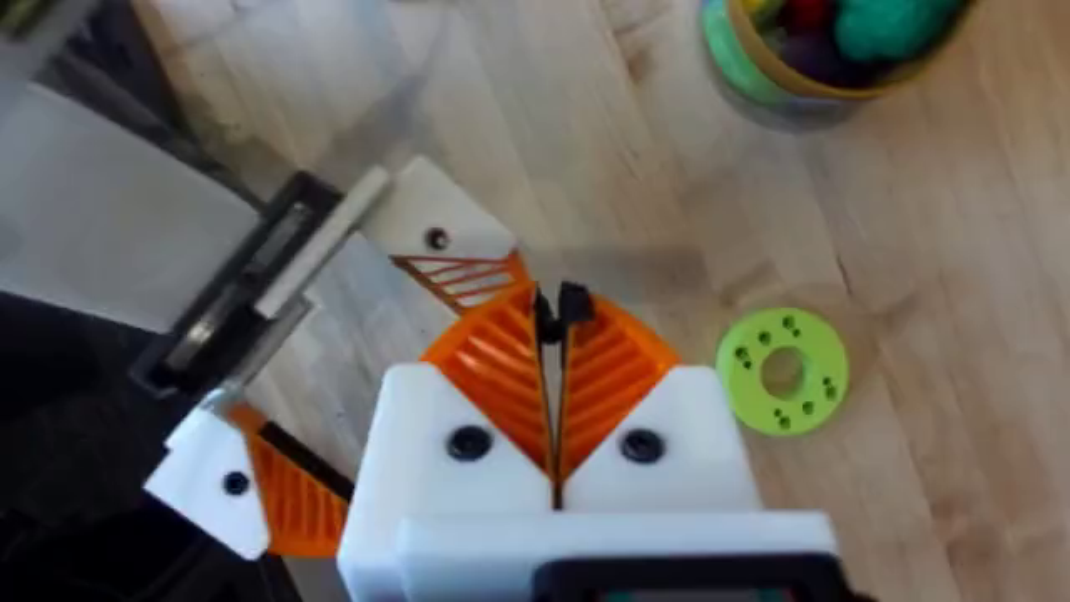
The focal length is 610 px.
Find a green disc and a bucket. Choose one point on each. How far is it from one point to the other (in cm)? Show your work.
Green disc: at (786, 331), depth ≈ 41.7 cm
Bucket: at (763, 77), depth ≈ 35.6 cm
Difference across the image ≈ 15.7 cm
Depth difference = 41.7 - 35.6 = 6.1 cm
Distance = √(difference across the image² + depth difference²) = √(15.7² + 6.1²) = 16.8 cm
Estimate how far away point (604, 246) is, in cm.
42.8
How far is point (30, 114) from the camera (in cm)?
15.3
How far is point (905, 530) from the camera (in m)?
0.45
